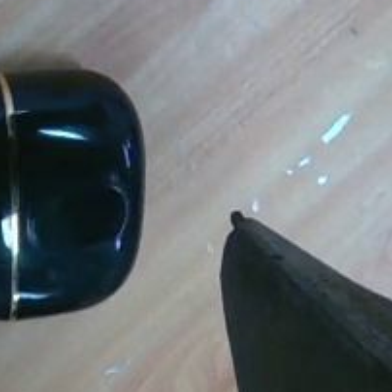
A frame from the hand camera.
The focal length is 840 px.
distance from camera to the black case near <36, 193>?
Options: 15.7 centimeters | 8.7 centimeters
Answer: 15.7 centimeters
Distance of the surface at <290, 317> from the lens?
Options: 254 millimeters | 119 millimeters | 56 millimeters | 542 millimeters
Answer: 119 millimeters
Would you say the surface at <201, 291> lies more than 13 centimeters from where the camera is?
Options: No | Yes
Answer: Yes
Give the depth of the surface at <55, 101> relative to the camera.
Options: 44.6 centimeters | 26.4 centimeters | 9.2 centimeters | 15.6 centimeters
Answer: 15.6 centimeters
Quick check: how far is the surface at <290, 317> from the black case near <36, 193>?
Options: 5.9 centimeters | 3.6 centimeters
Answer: 5.9 centimeters
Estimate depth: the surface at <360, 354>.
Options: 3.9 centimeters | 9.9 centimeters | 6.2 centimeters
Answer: 9.9 centimeters
